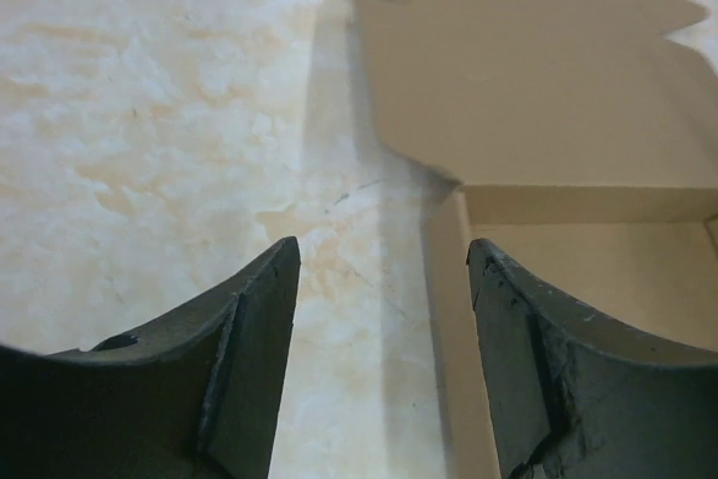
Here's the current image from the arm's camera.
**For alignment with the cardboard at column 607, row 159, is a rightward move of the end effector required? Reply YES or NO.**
YES

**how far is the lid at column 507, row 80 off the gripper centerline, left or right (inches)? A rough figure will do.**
For the lid at column 507, row 80: 3 inches to the right.

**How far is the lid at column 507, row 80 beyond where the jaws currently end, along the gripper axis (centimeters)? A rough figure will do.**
About 21 centimeters, forward only.

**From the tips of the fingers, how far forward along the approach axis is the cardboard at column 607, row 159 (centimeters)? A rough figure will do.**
Roughly 15 centimeters.

